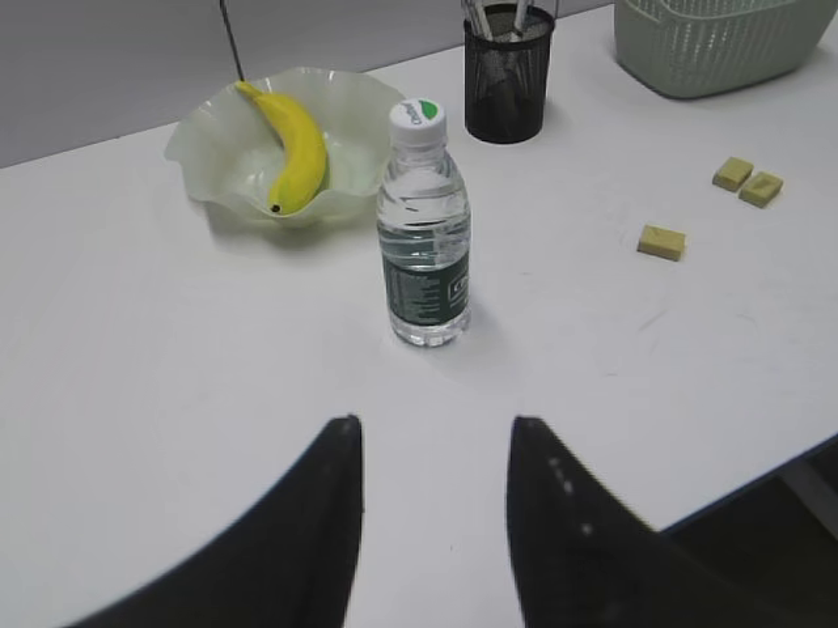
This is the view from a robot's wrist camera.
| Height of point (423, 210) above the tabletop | 11.9 cm. |
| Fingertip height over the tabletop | 24.4 cm. |
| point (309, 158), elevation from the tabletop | 3.6 cm. |
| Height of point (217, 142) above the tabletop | 2.8 cm. |
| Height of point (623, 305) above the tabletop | 0.0 cm. |
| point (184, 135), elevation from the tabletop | 4.8 cm. |
